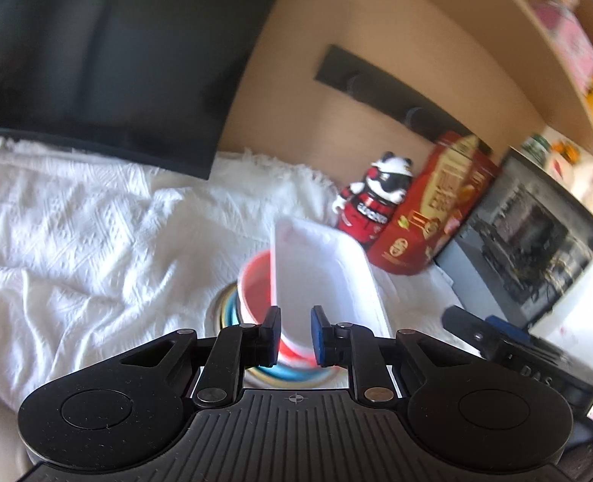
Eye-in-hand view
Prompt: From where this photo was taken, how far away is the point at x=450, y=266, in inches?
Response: 26.8

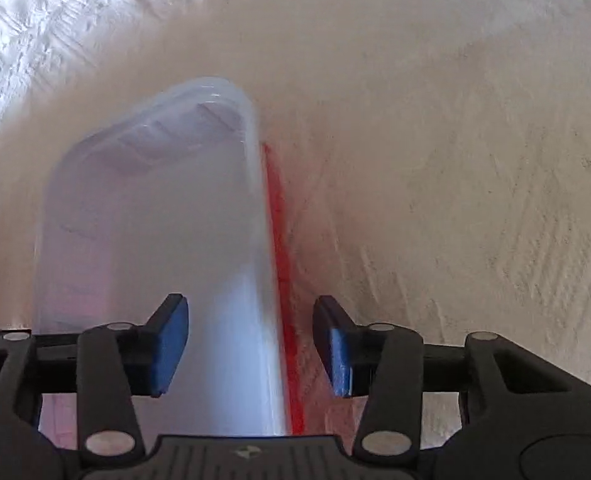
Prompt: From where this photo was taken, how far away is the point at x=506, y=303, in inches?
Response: 5.8

